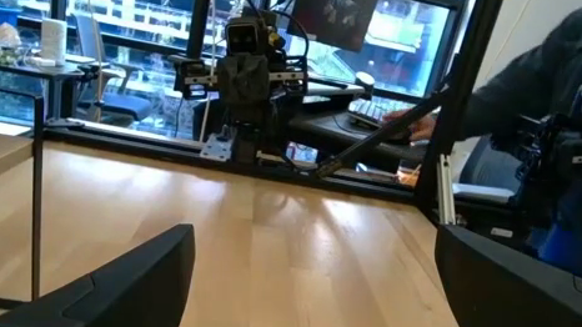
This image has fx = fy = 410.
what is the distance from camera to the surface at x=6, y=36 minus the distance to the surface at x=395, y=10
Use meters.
-1.48
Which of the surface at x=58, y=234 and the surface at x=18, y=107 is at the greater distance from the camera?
surface at x=18, y=107
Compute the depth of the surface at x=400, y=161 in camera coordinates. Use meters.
0.98
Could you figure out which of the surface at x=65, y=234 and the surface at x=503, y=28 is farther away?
surface at x=503, y=28
